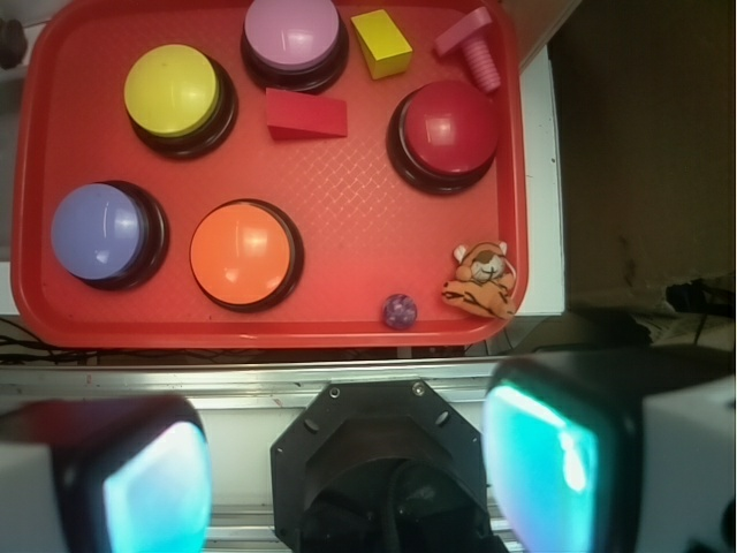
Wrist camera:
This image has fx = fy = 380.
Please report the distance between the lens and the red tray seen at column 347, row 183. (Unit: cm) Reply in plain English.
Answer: I'd say 30.8 cm.
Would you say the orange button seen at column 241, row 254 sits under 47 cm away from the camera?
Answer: Yep.
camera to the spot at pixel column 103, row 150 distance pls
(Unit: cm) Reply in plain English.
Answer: Its depth is about 30.2 cm.
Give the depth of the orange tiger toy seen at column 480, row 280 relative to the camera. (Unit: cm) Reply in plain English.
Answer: Somewhere near 28.4 cm.
